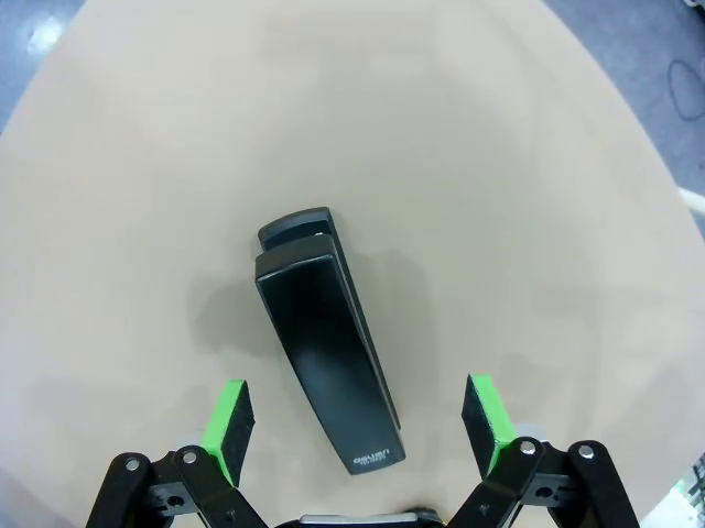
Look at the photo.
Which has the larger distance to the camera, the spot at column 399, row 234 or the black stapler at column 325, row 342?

spot at column 399, row 234

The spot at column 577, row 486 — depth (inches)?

3.3

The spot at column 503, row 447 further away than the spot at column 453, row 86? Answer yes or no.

No.

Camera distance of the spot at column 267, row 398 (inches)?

7.5

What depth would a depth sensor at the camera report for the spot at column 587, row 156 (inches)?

7.0

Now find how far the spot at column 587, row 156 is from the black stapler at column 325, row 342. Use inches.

6.4

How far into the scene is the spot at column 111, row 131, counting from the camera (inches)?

6.1

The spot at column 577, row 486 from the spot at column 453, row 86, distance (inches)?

6.4

